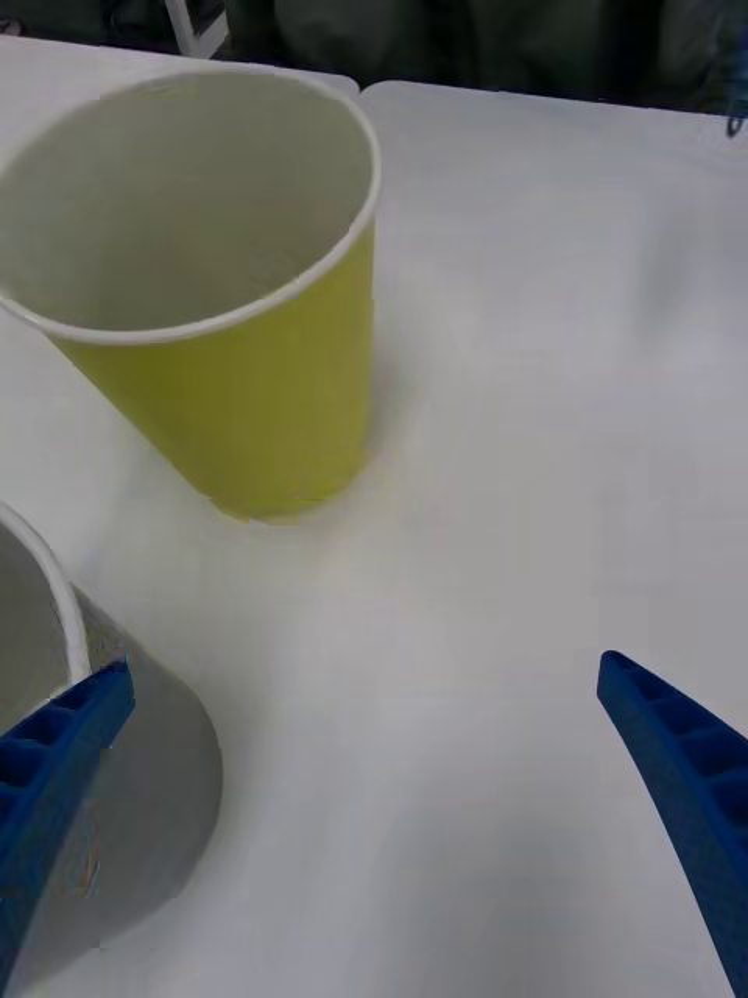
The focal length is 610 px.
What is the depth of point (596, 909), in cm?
33.6
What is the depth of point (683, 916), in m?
0.33
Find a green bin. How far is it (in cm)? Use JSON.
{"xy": [250, 390], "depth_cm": 31.2}
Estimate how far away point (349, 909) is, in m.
0.34
